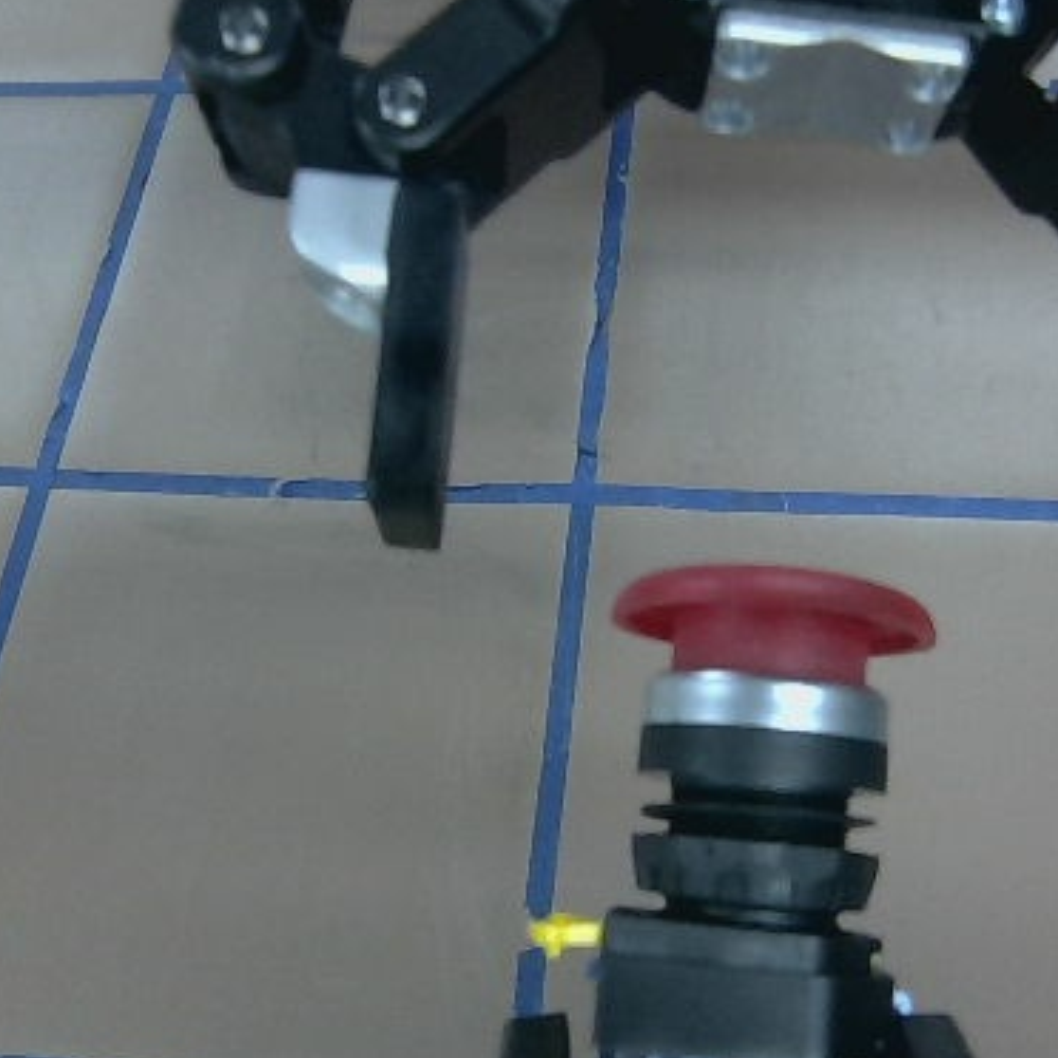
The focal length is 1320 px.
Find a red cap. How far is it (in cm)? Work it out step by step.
Location: (752, 618)
Endpoints: (615, 608), (935, 636)
Span in pixels = sqrt((935 - 615)^2 + (636 - 608)^2) = 321 px
True span: about 3.6 cm
Distance = focal length * true span / span in pixels = 1320 * 3.6 / 321 = 14.8 cm
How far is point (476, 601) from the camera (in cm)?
54.0
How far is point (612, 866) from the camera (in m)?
0.487
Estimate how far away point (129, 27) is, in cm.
70.4
